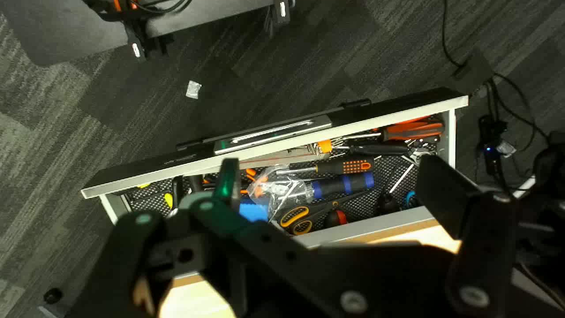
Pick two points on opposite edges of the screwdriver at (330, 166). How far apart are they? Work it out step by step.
Actual span ≈ 19.1 cm
Edges: (276, 172), (373, 162)
Span in the image = √((373 - 276)² + (172 - 162)²) = 98 px
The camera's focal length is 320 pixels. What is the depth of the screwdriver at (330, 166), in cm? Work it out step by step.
Distance from the camera = focal length × actual span / span in the image = 320 × 19.1 / 98 = 62.4 cm
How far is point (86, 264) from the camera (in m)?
1.543
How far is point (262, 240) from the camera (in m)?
0.088
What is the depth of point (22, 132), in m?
1.282
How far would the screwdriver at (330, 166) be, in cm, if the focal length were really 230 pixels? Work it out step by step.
Distance from the camera = focal length × actual span / span in the image = 230 × 19.1 / 98 = 44.8 cm
